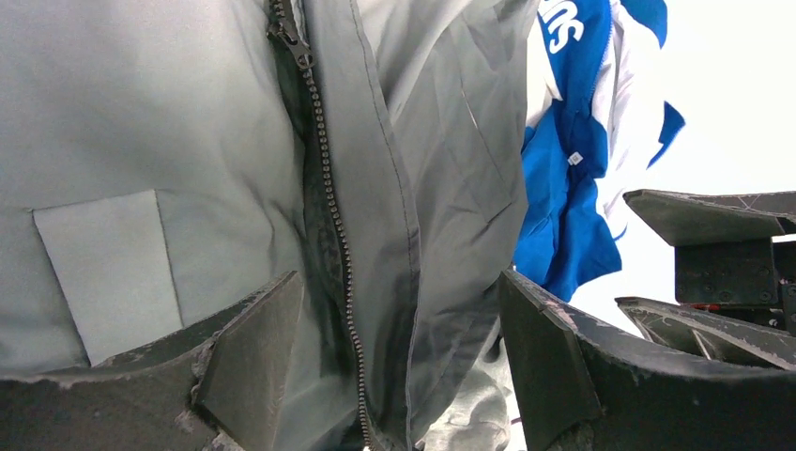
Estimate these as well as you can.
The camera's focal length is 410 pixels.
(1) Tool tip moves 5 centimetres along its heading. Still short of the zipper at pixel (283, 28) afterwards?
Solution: Yep
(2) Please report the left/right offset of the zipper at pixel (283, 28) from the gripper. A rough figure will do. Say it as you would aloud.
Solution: Left: five centimetres
